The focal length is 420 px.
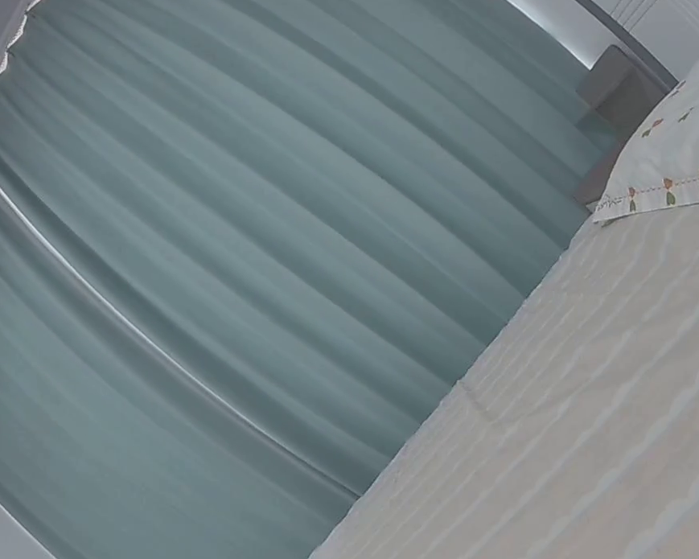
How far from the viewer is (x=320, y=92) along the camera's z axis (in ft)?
4.54

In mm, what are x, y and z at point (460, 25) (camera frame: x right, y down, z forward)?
(298, -843, 1282)

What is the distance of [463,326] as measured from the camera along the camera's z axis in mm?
1325

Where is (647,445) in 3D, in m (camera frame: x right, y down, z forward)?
(0.214, 0.117, 0.233)

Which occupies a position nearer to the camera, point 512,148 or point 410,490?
point 410,490

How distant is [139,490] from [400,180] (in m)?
1.66

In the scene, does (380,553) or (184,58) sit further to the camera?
(184,58)

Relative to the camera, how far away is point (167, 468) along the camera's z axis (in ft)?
5.41

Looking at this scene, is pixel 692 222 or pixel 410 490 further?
pixel 410 490

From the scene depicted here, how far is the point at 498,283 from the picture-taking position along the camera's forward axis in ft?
4.24

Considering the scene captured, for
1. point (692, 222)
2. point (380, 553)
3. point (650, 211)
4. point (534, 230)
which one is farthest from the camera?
point (534, 230)

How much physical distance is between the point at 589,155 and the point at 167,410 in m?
1.79

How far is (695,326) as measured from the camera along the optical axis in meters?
0.27

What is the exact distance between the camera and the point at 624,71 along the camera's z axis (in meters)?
0.93

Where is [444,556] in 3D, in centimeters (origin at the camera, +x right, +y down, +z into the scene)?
(9.4, 32.2, 41.2)

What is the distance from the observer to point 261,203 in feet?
4.77

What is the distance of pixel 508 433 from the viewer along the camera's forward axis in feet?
1.63

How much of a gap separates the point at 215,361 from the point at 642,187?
143.5 cm

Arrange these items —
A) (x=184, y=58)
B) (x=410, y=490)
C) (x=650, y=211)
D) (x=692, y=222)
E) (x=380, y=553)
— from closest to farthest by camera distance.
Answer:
(x=692, y=222)
(x=650, y=211)
(x=380, y=553)
(x=410, y=490)
(x=184, y=58)

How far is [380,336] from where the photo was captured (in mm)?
1392

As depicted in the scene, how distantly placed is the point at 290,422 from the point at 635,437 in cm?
137.7

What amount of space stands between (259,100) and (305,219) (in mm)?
433

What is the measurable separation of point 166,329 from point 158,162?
584mm
